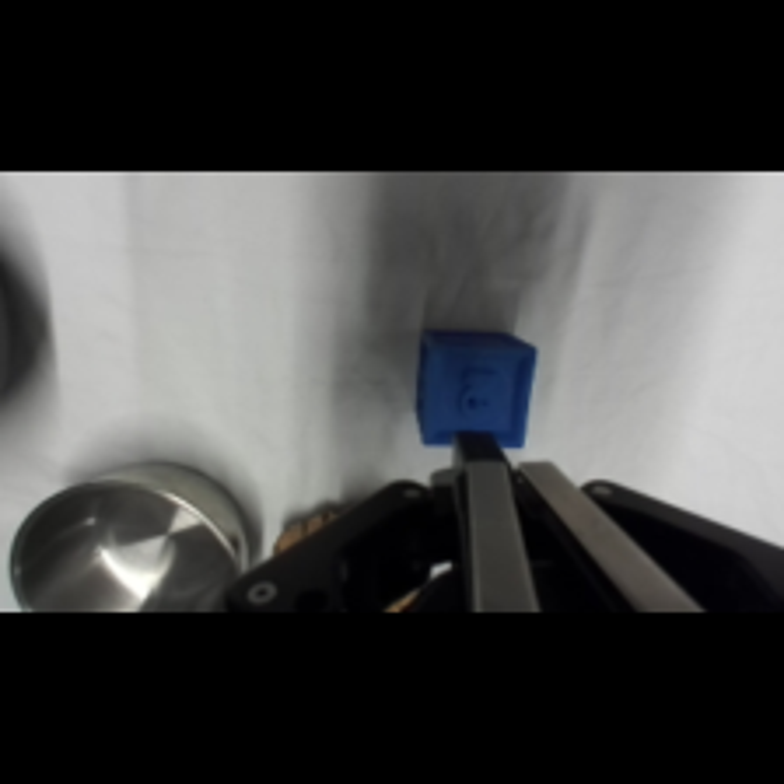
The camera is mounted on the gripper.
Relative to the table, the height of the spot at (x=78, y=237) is zero centimetres.
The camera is twenty-six centimetres above the table.
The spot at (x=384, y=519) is seventeen centimetres above the table.
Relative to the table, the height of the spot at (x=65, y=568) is two centimetres.
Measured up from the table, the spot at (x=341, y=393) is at zero centimetres.
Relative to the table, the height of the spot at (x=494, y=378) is five centimetres.
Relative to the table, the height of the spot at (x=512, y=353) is five centimetres.
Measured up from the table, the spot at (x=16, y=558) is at five centimetres.
